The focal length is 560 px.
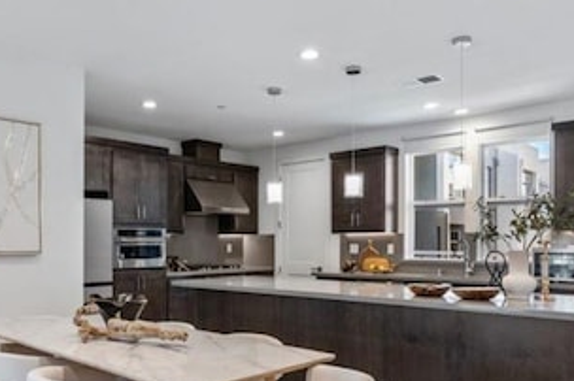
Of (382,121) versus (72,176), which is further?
(382,121)

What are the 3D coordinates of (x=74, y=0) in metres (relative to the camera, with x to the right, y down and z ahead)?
(-1.24, -1.09, 3.25)

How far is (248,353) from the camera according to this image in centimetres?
248

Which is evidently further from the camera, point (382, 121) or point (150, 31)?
point (382, 121)

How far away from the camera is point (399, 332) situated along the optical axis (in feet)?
13.1

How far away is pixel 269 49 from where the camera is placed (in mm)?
4240

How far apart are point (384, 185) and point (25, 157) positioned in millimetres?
4220

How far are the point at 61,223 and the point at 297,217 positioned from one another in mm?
4071

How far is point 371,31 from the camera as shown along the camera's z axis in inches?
155

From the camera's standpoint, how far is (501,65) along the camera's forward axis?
15.6 feet

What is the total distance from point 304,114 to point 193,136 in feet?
5.71

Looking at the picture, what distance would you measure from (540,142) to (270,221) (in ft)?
11.5

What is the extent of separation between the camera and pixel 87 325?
2.71 metres

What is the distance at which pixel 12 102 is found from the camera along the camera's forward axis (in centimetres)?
397

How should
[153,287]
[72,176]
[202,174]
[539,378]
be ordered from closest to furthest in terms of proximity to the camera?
[539,378] → [72,176] → [153,287] → [202,174]

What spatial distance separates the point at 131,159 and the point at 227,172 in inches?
68.3

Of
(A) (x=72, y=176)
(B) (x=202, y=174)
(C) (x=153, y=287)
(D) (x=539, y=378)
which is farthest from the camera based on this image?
(B) (x=202, y=174)

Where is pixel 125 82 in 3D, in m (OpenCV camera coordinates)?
(-1.42, -0.93, 4.87)

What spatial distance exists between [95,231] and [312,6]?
3.07 meters

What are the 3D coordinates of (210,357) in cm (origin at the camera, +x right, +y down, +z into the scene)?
(-34, 74, 239)

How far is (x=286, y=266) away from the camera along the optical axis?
788 centimetres

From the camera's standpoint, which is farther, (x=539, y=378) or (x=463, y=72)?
(x=463, y=72)

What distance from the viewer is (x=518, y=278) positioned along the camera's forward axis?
3.95 meters
